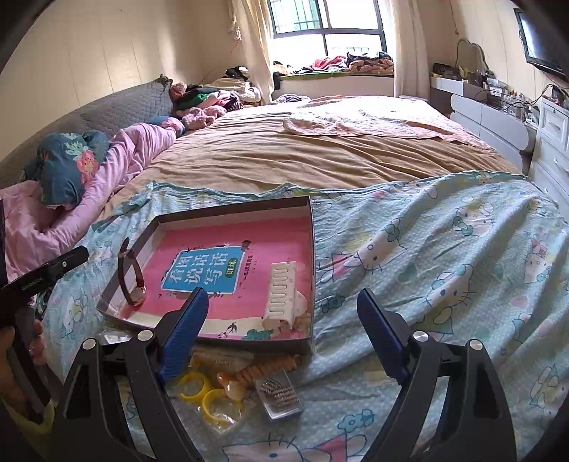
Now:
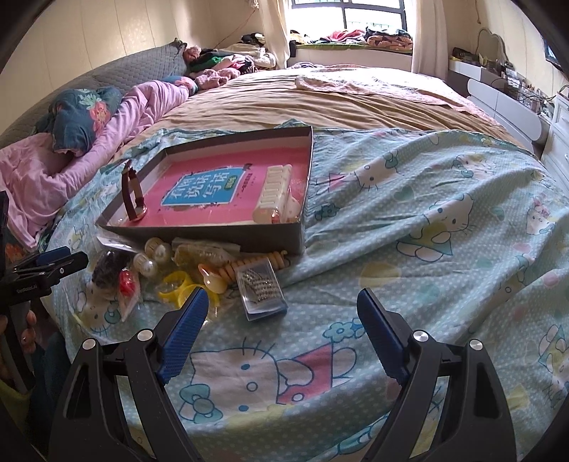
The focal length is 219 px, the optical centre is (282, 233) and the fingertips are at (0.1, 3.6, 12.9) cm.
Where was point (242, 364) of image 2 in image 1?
[270, 453]
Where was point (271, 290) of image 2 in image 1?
[289, 398]
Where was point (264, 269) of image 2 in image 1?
[279, 377]
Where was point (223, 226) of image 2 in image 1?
[237, 340]
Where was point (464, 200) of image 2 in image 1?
[465, 272]
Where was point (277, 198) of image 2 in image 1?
[286, 306]
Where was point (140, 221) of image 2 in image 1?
[141, 306]
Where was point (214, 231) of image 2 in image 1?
[228, 342]
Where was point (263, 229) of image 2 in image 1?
[275, 342]
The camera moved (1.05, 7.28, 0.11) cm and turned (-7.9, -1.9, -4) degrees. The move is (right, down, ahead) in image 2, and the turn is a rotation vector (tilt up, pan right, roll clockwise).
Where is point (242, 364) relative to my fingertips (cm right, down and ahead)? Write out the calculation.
In image 1: (270, 453)
Lens distortion: too large to triangulate
Depth by eye ≈ 13.5 cm
Right of the camera ≈ -2.9 cm
Down from the camera ≈ 9.3 cm
From the fingertips = (right, down, depth) − fingertips = (-2.9, 9.3, 13.5) − (0.1, 3.6, 12.9) = (-3.0, 5.7, 0.6) cm
Would the fingertips close on that exact spot? no
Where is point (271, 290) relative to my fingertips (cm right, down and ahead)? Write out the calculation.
In image 1: (289, 398)
Lens distortion: too large to triangulate
Depth by eye ≈ 15.9 cm
Right of the camera = (x − centre x) × depth / focal length = (271 − 282) × 15.9 / 219 = -0.8 cm
Down from the camera = (y − centre y) × depth / focal length = (290 − 233) × 15.9 / 219 = 4.1 cm
From the fingertips = (right, down, depth) − fingertips = (-0.8, 4.1, 15.9) − (0.1, 3.6, 12.9) = (-0.9, 0.5, 3.0) cm
Would the fingertips close on that exact spot? no
